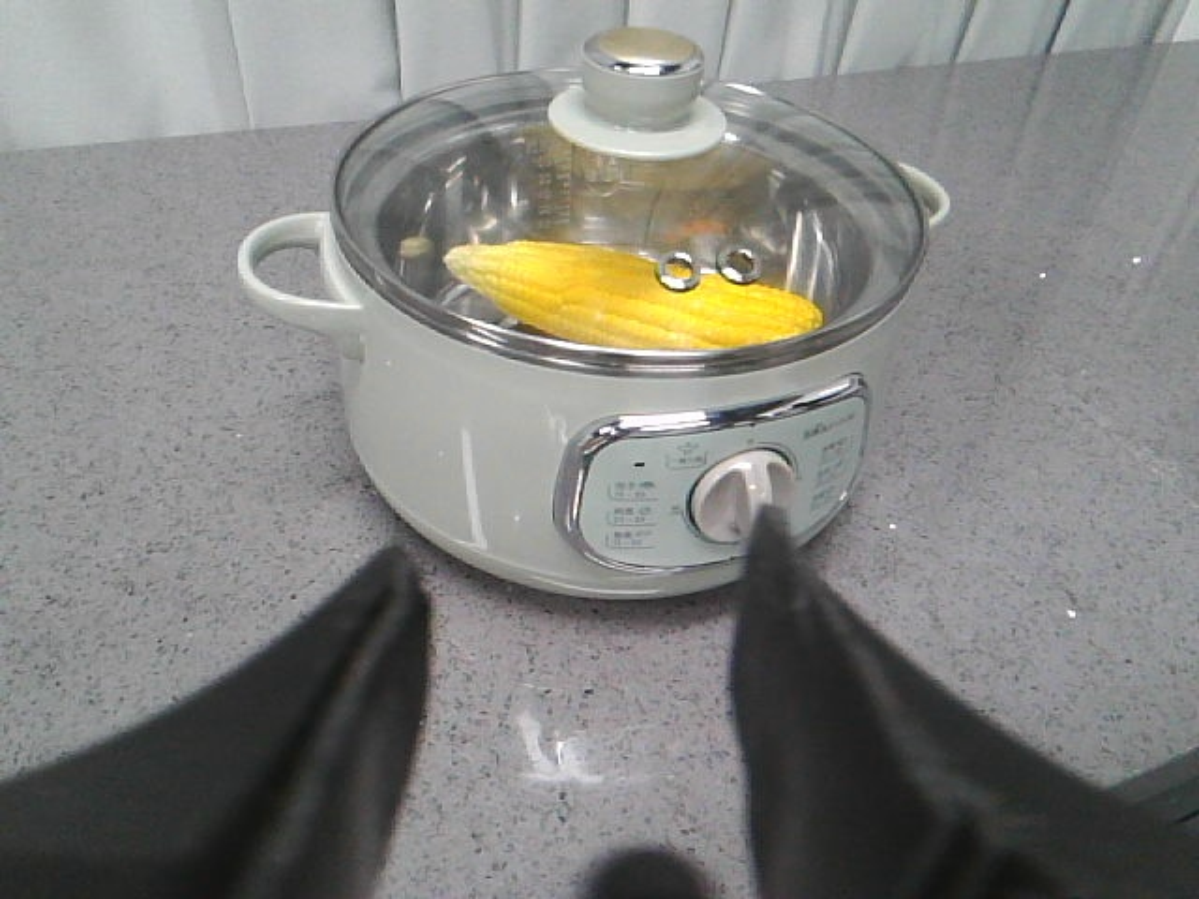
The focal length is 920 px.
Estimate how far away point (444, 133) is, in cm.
41.6
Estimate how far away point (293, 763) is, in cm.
7.7
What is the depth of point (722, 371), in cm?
29.7
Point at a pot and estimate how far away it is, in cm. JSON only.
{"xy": [576, 467], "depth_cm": 30.9}
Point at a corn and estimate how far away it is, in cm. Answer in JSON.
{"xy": [576, 291], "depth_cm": 41.1}
